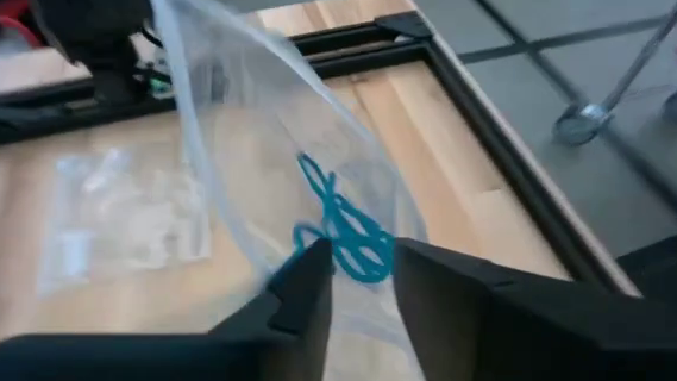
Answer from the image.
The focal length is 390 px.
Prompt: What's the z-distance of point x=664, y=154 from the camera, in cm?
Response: It's about 131.3 cm away.

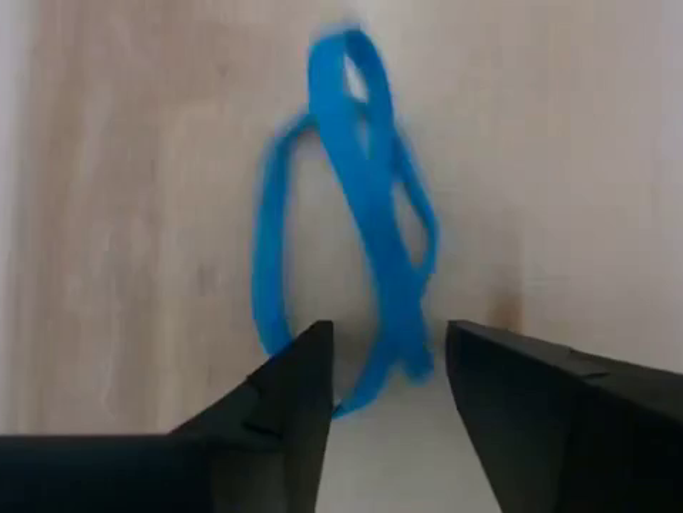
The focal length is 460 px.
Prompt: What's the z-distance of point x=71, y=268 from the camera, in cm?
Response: It's about 10.8 cm away.

